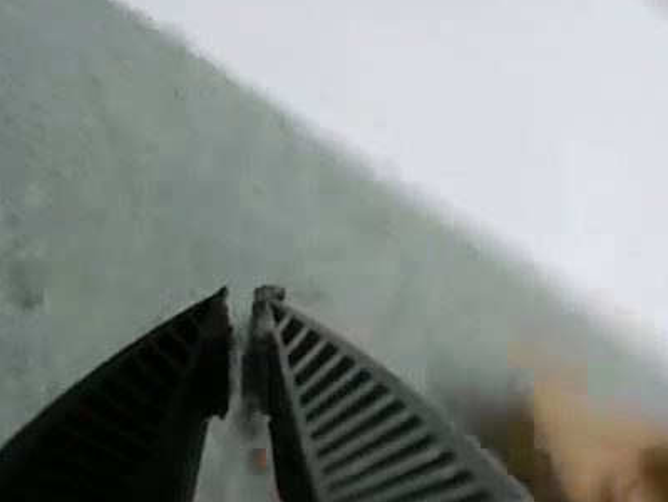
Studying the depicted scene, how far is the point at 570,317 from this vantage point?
0.543 m

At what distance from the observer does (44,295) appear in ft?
0.818

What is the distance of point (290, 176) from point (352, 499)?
1.095 ft

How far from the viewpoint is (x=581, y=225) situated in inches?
21.94

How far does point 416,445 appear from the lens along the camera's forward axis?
0.316 feet

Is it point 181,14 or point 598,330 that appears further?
point 598,330

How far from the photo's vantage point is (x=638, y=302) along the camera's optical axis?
61.6 centimetres

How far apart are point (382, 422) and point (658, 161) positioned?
477 millimetres

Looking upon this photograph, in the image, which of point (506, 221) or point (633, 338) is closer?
point (506, 221)

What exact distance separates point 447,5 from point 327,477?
15.43 inches

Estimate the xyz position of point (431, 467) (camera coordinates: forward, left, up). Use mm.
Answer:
(92, -11, -25)

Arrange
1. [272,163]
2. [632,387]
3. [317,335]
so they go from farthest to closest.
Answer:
[632,387] → [272,163] → [317,335]

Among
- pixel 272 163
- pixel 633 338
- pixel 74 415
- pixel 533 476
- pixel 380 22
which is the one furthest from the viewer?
pixel 633 338

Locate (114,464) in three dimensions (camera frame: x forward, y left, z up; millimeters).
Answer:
(91, 27, -26)

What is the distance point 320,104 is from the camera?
47.8 centimetres

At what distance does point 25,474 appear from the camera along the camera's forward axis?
0.289 ft

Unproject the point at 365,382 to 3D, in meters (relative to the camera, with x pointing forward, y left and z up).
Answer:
(0.111, -0.004, -0.019)

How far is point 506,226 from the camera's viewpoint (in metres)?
0.555

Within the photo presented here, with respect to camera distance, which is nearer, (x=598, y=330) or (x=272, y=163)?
(x=272, y=163)

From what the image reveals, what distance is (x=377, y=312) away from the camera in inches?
15.06

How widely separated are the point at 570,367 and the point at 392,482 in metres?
0.422

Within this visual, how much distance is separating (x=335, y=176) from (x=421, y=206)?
78 mm
